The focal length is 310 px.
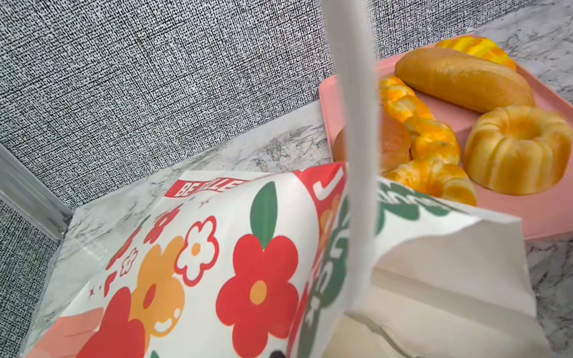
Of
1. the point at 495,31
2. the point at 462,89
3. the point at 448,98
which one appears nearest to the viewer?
the point at 462,89

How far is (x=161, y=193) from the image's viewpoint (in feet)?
1.635

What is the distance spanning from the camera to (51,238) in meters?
0.566

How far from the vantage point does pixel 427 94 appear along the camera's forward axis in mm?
456

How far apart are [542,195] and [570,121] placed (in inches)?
4.45

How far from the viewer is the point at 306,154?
17.98 inches

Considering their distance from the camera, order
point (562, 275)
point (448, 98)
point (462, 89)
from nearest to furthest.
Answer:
point (562, 275), point (462, 89), point (448, 98)

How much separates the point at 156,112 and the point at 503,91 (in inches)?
19.87

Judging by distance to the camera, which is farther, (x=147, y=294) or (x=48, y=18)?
(x=48, y=18)

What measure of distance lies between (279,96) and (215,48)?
0.135 m

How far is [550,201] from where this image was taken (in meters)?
0.290

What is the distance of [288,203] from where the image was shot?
131 millimetres

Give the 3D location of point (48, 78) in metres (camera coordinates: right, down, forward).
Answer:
(-0.359, -0.140, 0.471)

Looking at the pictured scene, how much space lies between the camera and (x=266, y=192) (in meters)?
0.141

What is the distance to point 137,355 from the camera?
137mm

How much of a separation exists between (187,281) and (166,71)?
1.478 feet

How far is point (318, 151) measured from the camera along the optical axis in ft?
1.479

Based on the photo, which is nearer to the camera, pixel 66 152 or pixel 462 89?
pixel 462 89

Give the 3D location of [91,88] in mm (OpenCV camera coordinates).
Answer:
(-309, -132, 495)

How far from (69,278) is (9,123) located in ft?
0.840

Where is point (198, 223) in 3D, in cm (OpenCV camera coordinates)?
(-4.5, 2.2, 16.0)

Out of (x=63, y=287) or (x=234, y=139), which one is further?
(x=234, y=139)

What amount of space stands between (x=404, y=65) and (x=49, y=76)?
0.529 metres
